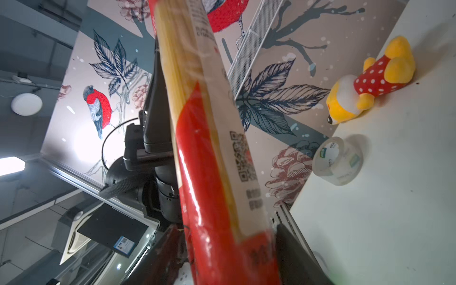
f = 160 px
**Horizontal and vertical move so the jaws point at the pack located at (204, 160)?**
1 cm left, then 5 cm up

